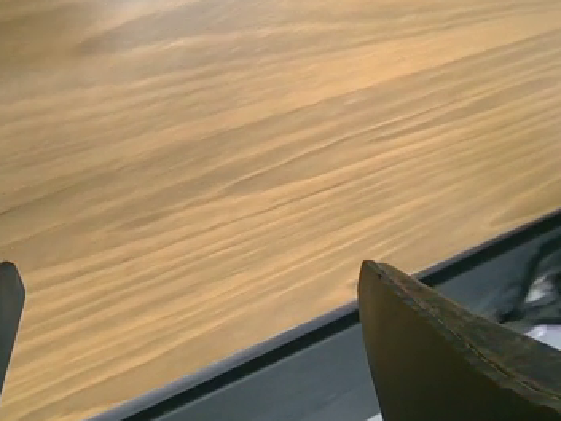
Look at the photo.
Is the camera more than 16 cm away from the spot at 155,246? Yes
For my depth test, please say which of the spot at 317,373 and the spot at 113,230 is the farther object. The spot at 317,373
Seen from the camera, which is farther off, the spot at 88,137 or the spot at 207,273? The spot at 207,273
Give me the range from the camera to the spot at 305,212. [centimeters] About 27.8 cm
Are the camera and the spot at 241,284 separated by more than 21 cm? Yes
